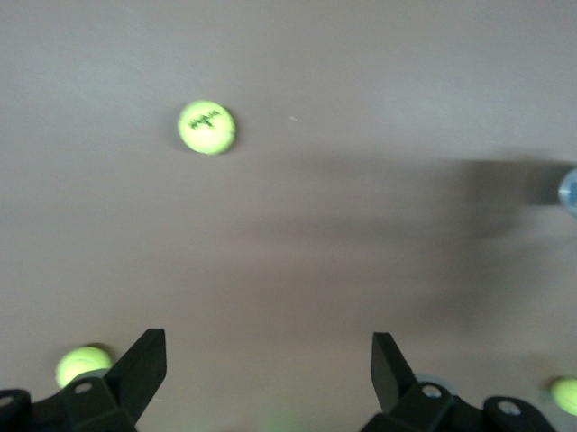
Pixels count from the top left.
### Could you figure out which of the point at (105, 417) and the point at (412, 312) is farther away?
the point at (412, 312)

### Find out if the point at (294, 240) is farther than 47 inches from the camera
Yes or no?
no

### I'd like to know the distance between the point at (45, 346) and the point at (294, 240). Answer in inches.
17.0 inches

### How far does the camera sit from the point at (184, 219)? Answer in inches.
20.8 inches

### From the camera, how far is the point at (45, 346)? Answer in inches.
21.7 inches

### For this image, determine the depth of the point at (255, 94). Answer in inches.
19.5 inches

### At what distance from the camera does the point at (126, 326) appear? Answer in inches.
22.1 inches

